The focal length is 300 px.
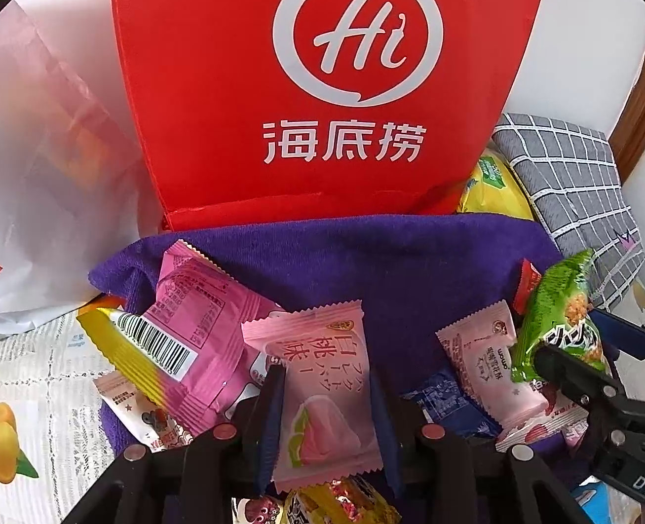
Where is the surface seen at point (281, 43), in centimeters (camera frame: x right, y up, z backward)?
(-1.9, 10.0, -11.1)

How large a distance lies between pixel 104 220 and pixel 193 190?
6.4cm

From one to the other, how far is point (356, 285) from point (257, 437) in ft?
0.48

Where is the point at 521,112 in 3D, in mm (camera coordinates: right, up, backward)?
(253, 204, -296)

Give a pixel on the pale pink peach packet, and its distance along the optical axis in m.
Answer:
[320, 389], 0.100 m

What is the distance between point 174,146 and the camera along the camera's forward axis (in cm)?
14.0

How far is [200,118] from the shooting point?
0.13 meters

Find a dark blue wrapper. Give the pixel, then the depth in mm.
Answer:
(451, 404), 135 mm

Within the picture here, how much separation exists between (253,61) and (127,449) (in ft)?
0.51

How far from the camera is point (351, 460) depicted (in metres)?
0.09

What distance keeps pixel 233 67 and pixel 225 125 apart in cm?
3.2

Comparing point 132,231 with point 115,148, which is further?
point 132,231

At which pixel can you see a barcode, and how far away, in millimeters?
(154, 344), 93 millimeters

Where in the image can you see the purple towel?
(382,266)

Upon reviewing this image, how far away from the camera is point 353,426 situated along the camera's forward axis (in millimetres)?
94

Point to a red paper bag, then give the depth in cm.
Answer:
[327,83], 13.3 cm

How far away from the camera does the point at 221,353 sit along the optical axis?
104mm

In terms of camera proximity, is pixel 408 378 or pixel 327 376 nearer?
pixel 327 376

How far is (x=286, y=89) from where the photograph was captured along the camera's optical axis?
132 millimetres

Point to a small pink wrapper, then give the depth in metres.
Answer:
[490,364], 0.143 metres

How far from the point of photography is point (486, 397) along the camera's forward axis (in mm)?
139

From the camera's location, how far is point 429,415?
5.28 inches

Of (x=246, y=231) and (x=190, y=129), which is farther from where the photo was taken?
(x=246, y=231)
